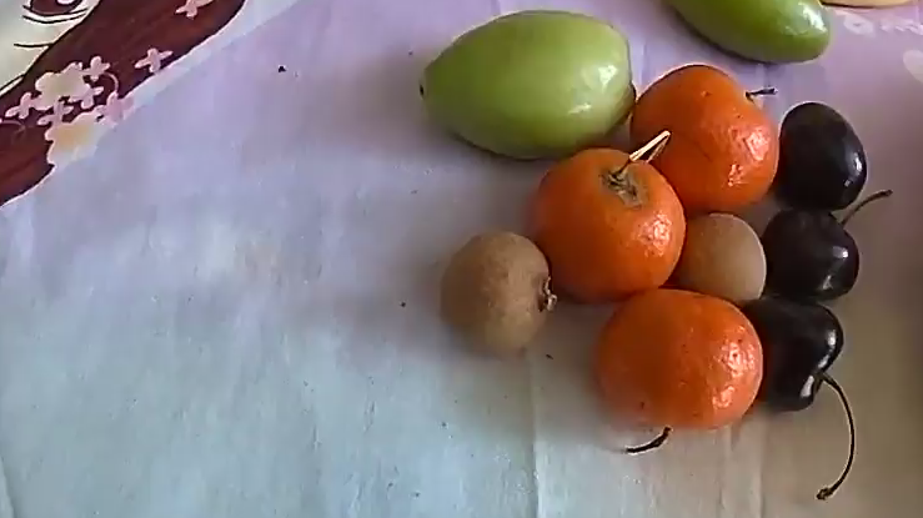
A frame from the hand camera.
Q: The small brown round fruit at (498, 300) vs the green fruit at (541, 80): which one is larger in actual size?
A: green fruit
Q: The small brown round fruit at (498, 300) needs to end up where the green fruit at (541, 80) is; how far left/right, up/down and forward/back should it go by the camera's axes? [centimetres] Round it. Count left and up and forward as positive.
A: [-1, 5, 1]
